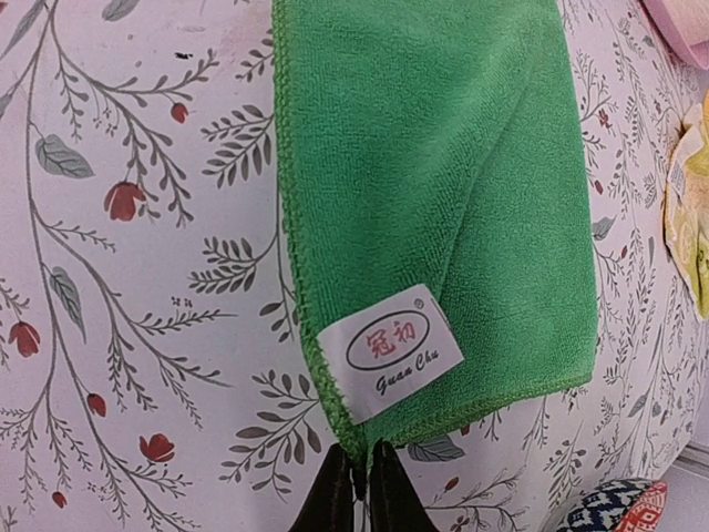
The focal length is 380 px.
Would a 4 inches slot accommodate the white label seen at (392, 348) widthwise?
=> yes
For my depth test, please say which of the pale yellow printed towel seen at (678, 188) and the white label seen at (392, 348) is the farther object.
=> the pale yellow printed towel
Tell me the distance between the camera and the green towel seen at (432, 171). A rough figure will do.
=> 5 inches
